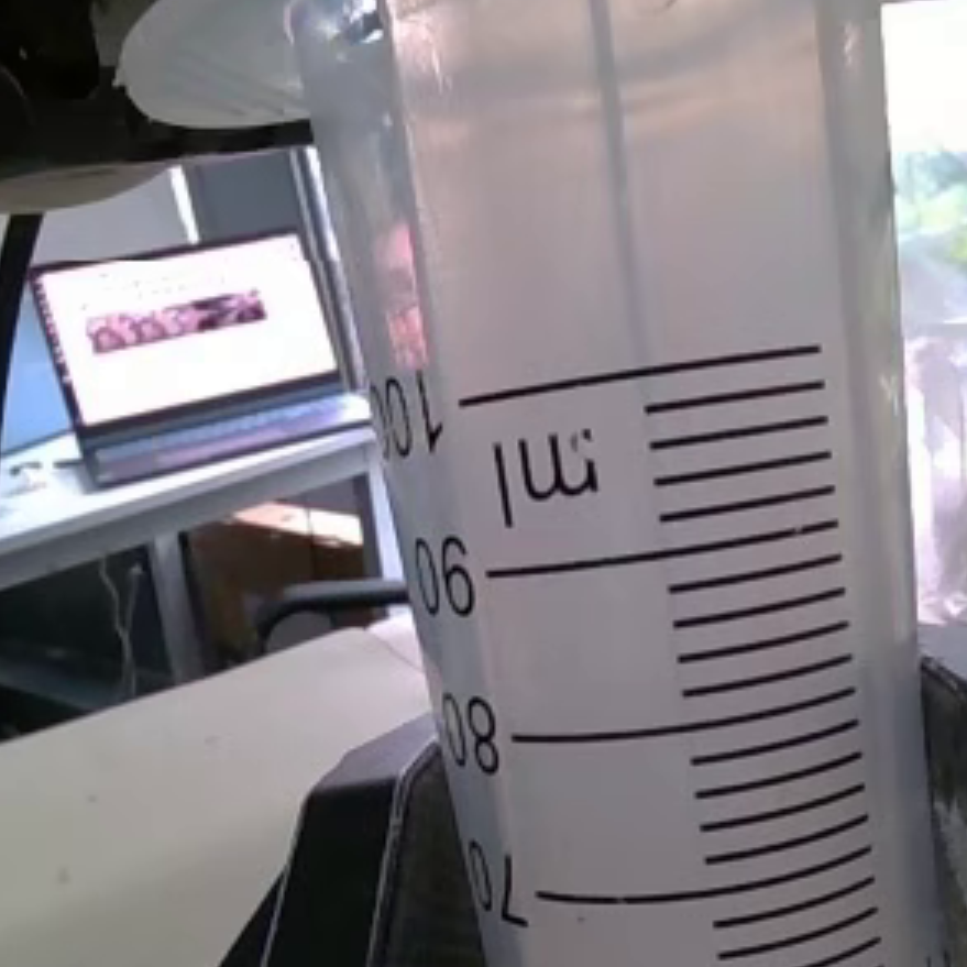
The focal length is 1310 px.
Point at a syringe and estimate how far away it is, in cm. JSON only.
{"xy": [599, 103], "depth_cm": 7.0}
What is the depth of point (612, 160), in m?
0.070
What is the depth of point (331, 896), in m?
0.075
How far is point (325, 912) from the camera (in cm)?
7.4
